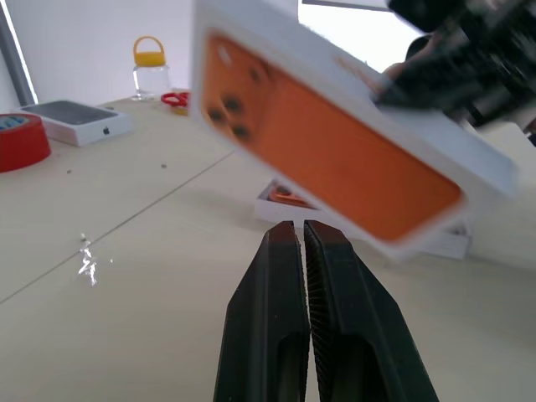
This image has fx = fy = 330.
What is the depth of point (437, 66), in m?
0.153
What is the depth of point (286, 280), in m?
0.066
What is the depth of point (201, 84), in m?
0.184
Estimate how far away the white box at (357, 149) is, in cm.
16.9
